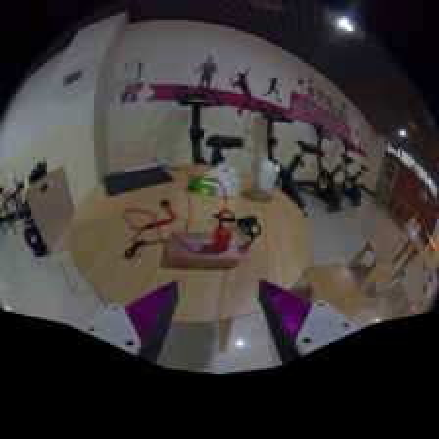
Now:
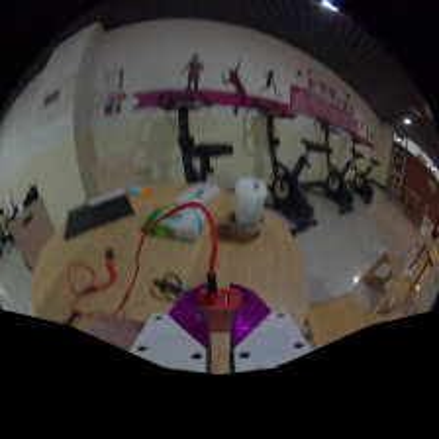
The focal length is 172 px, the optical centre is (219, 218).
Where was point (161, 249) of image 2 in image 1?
[207, 201]
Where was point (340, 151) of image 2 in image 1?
[331, 156]
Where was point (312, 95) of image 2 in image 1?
[310, 102]
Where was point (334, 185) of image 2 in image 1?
[323, 185]
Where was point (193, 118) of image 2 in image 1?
[203, 113]
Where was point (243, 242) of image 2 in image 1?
[264, 202]
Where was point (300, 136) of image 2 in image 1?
[296, 138]
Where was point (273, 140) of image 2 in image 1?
[272, 140]
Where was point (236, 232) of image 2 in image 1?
[257, 195]
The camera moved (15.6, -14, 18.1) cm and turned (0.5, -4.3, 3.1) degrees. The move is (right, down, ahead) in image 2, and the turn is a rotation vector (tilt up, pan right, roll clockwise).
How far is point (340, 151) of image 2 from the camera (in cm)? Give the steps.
Same point in image 1: (331, 156)
Lens distortion: too large to triangulate
Depth: about 283.0 cm
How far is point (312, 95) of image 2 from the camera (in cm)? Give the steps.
Same point in image 1: (310, 102)
Lens distortion: too large to triangulate
Depth: about 196.5 cm
